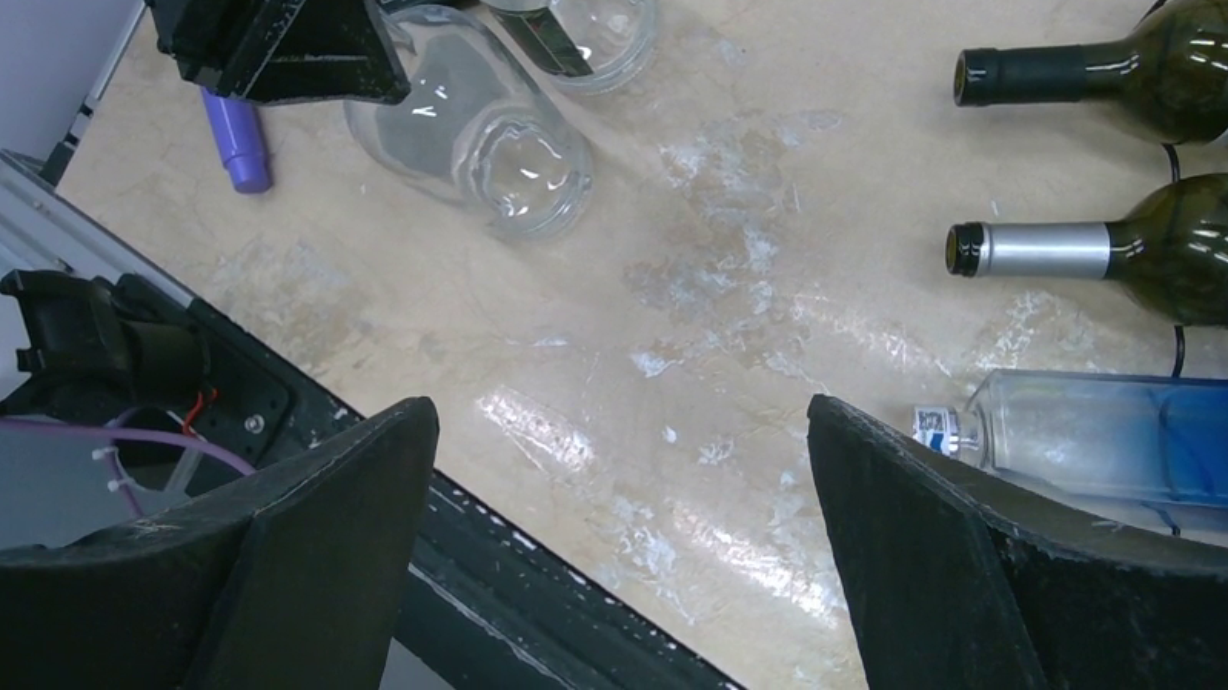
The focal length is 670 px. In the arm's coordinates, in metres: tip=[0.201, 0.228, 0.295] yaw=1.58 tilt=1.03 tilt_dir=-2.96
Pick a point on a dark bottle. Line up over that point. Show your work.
Dark bottle: at (1179, 251)
Spot straight below the gripper: (746, 456)
Offset right in the image ≈ 0.213 m
Offset up in the image ≈ 0.093 m
Image right, in the arm's axes = (cos(yaw), sin(yaw)) = (cos(1.58), sin(1.58)) = (-0.009, 1.000)
Image up, in the arm's axes = (-sin(yaw), cos(yaw)) = (-1.000, -0.009)
Move = offset right * image right + offset up * image up = 0.213 * (-0.009, 1.000) + 0.093 * (-1.000, -0.009) = (-0.095, 0.212) m
Goal = tip + move = (0.201, 0.228) + (-0.095, 0.212) = (0.106, 0.440) m
Distance to move = sqrt((-0.095)^2 + 0.212^2) = 0.232 m
Lined up to begin with (within 0.02 m)? 0.232 >= 0.02, so no
